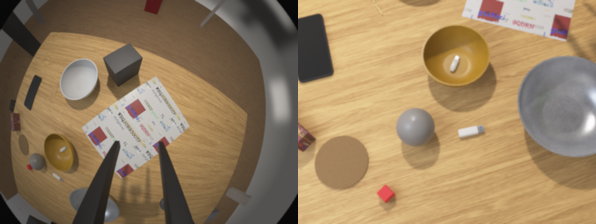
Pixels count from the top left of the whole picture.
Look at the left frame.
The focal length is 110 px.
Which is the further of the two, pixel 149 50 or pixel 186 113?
pixel 149 50

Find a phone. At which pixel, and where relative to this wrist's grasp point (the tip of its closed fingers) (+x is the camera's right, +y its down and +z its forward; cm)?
(33,92), offset (-44.6, -12.2, 9.6)

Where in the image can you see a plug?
(63,149)

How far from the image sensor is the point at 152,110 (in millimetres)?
331

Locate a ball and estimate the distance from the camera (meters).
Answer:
(40,159), 0.200 meters

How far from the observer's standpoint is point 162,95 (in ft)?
1.123

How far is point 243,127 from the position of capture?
0.436 m

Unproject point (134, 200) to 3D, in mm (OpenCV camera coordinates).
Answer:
(-56, 327, 291)

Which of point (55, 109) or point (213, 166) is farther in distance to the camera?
point (213, 166)

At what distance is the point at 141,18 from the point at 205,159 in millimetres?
2114

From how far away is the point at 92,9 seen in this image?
1.170 meters

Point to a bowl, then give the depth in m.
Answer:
[79, 79], 0.285 m

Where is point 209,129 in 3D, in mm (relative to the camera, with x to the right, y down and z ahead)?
(246, 71, 375)

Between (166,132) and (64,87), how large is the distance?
35.9 centimetres

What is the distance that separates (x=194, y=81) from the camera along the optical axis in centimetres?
37.6

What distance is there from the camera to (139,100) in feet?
1.068

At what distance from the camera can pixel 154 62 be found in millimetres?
347

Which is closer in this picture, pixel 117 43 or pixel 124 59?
pixel 124 59

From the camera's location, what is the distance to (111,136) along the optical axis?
0.982 feet

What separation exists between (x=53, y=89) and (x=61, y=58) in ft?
0.413

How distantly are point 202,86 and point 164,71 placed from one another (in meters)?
0.169

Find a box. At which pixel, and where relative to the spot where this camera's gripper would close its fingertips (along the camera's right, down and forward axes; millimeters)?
(123, 64), offset (-47, -154, 89)
